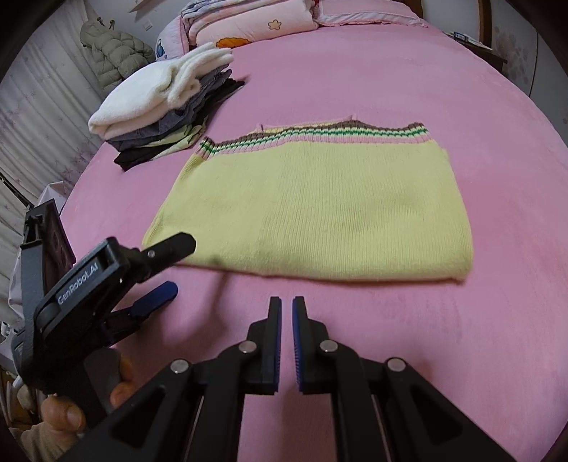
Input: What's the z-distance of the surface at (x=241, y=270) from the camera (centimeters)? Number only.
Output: 19.5
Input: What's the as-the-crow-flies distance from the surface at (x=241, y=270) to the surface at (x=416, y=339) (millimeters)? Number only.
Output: 160
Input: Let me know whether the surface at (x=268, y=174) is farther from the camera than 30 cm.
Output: no
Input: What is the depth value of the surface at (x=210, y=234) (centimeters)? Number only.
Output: 21.0
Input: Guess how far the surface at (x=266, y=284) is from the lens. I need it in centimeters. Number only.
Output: 19.1
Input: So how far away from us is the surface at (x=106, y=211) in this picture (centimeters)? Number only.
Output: 36.9
